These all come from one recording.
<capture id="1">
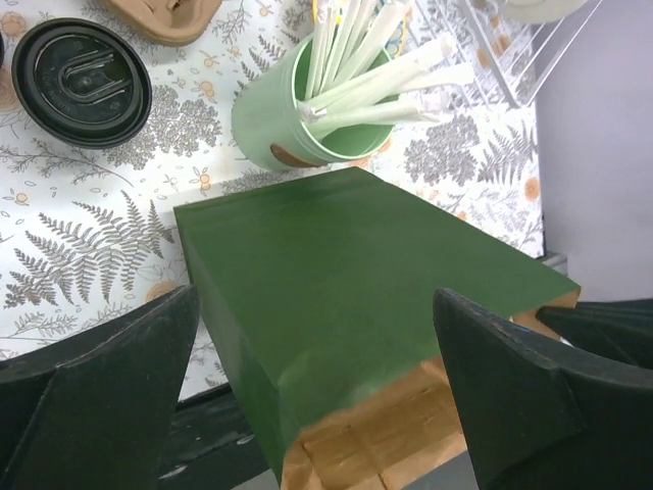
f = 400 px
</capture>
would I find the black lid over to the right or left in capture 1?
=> left
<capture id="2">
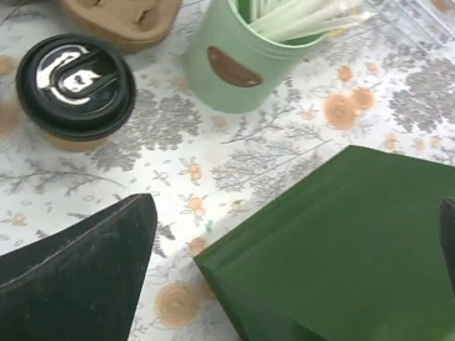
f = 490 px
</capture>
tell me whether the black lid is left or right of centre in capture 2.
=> left
